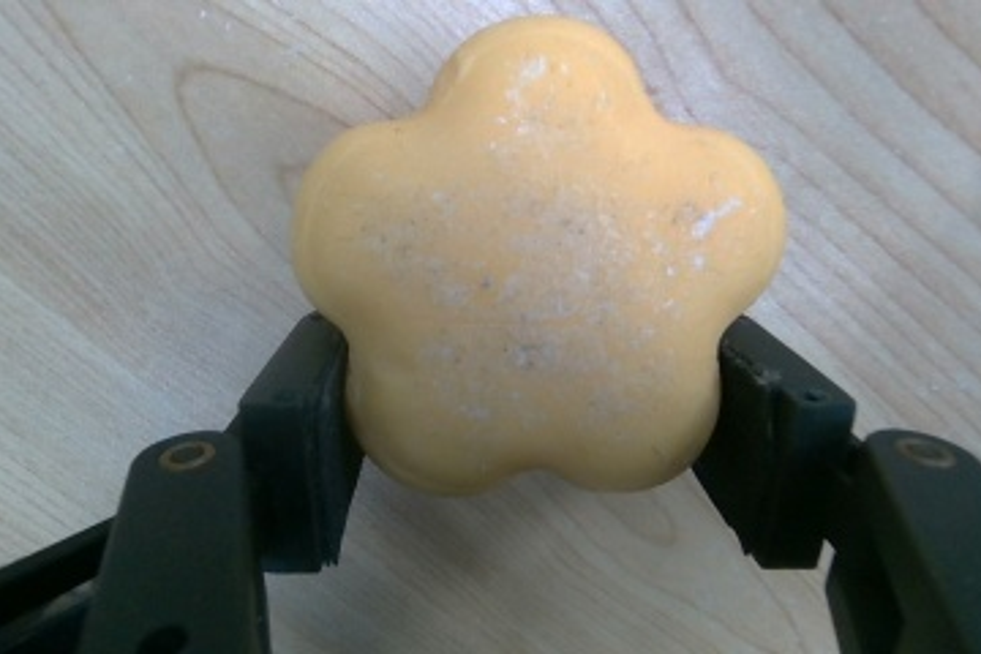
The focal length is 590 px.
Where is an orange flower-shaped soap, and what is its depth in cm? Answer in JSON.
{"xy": [540, 230], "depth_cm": 6.9}
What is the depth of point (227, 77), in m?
0.096
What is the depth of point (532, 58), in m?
0.067
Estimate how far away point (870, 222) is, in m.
0.109
